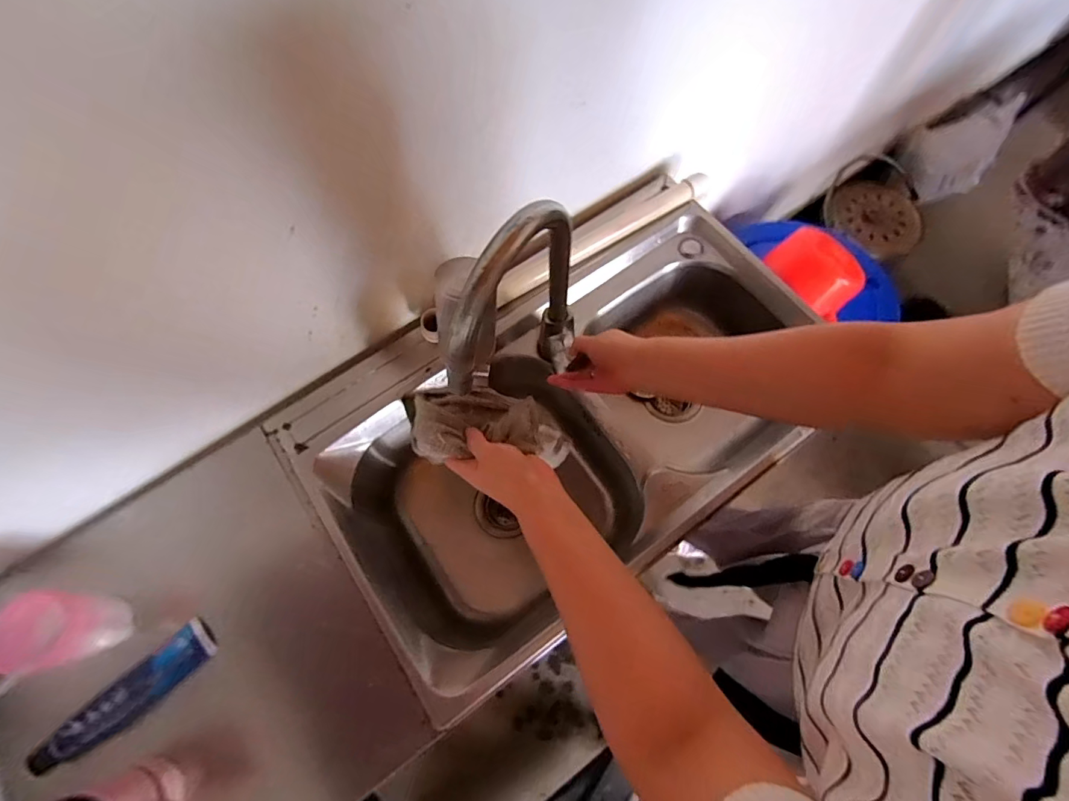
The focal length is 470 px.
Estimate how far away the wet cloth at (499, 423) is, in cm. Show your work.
Edges: (411, 439), (570, 443)
Physical size ≈ 18.3 cm
Size in pixels = sqrt((570 - 411)^2 + (443 - 439)^2) = 159 px
Distance from the camera = focal length * physical size / size in pixels = 470 * 18.3 / 159 = 54.1 cm
